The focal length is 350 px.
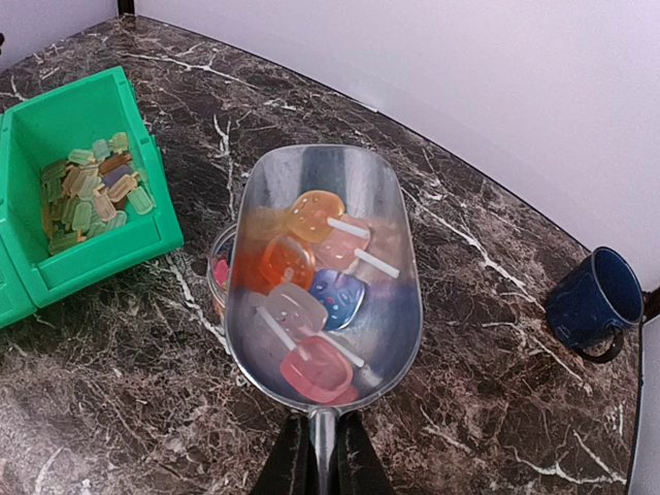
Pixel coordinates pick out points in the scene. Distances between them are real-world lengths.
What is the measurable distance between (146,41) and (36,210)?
439mm

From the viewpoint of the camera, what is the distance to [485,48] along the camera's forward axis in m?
0.36

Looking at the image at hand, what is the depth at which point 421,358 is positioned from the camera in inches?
11.01

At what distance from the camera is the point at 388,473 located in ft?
0.72

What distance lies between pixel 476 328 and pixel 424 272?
7.5 cm

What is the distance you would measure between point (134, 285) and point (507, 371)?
0.34 metres

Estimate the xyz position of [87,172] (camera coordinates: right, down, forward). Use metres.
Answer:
(-0.215, -0.069, 0.272)

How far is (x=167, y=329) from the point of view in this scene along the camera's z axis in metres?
0.25

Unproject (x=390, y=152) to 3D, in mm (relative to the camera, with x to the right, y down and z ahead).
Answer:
(88, -120, 427)

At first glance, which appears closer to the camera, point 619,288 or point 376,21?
point 619,288

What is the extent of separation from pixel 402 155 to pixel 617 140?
29.5 cm

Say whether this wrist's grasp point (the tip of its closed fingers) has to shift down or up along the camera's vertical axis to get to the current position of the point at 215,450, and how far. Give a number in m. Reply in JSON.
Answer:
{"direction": "down", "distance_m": 0.087}

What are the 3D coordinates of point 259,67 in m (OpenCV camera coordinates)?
(-0.094, -0.278, 0.492)

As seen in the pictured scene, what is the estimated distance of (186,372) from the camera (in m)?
0.24

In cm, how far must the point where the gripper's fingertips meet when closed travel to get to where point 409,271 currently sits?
5.4

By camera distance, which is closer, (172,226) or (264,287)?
(264,287)

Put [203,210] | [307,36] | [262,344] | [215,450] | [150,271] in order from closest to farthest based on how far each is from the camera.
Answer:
[262,344], [215,450], [150,271], [203,210], [307,36]

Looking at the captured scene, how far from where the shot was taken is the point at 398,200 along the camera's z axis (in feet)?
0.40

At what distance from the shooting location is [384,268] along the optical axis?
111 mm

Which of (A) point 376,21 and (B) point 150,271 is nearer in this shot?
(B) point 150,271

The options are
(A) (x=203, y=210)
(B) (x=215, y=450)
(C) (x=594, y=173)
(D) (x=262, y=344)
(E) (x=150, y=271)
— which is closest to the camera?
(D) (x=262, y=344)

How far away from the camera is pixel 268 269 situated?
4.42 inches

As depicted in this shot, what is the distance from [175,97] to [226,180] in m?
0.18

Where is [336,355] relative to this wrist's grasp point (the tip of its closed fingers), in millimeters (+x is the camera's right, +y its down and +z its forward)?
(4, -22, 3)

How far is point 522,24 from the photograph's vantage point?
313mm

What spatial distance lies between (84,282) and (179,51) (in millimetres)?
459

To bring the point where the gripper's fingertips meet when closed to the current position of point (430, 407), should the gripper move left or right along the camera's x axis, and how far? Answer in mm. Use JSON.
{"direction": "right", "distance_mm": 88}
